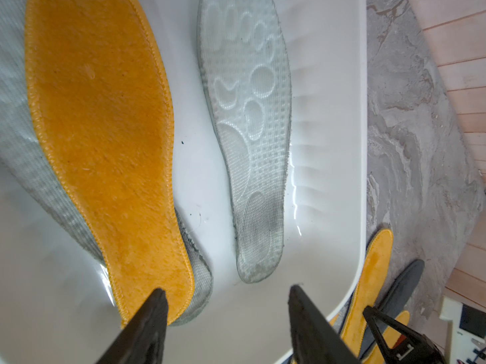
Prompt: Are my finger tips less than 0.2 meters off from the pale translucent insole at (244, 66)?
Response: Yes.

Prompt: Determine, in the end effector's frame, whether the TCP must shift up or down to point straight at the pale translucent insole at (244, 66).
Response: Up.

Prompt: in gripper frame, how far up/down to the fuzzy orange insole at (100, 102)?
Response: Up: 0.062 meters.

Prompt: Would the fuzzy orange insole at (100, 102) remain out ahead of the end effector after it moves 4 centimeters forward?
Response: Yes.

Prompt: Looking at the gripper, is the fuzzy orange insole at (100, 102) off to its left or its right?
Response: Left.

